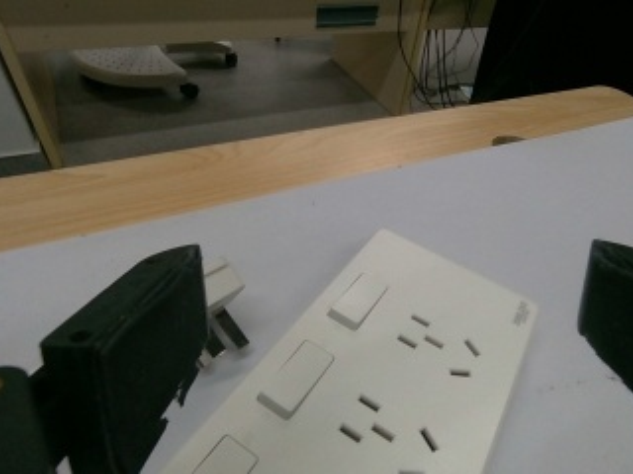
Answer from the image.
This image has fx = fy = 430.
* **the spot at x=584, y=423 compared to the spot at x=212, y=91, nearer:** The spot at x=584, y=423
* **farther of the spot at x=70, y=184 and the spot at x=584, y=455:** The spot at x=70, y=184
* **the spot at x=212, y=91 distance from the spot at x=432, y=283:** 170.0 centimetres
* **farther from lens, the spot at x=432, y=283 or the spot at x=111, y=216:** The spot at x=111, y=216
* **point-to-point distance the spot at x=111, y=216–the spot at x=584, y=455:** 28.2 centimetres
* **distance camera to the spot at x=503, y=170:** 31.2 centimetres
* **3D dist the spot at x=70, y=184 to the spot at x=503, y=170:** 30.5 centimetres
